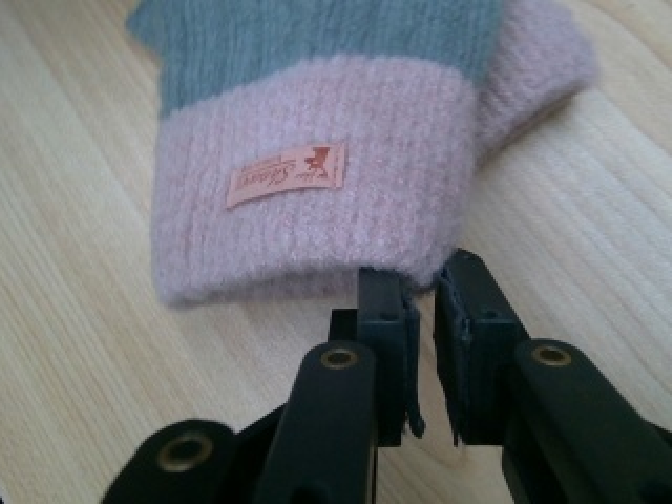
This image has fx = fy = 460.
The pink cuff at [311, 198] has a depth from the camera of 8.7 cm.
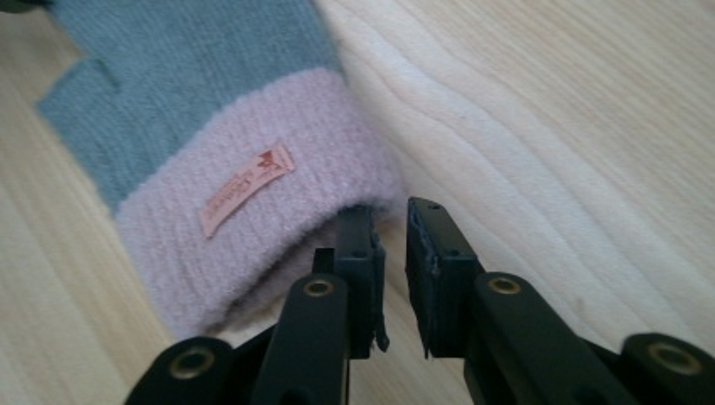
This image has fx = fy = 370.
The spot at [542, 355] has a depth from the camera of 5.3 cm.
